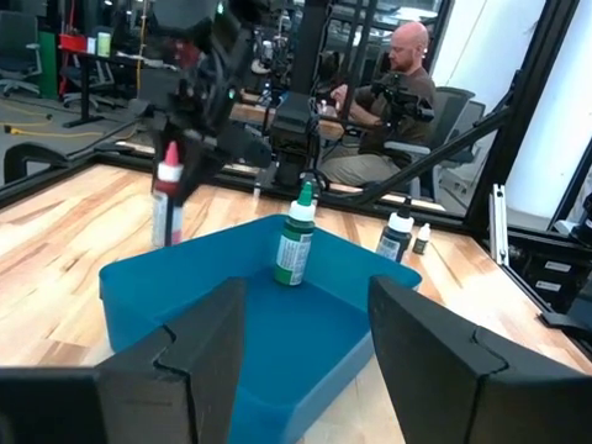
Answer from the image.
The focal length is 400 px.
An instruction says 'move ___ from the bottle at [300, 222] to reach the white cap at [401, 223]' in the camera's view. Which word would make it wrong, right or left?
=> left
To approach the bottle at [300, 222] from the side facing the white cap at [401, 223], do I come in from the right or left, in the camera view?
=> right
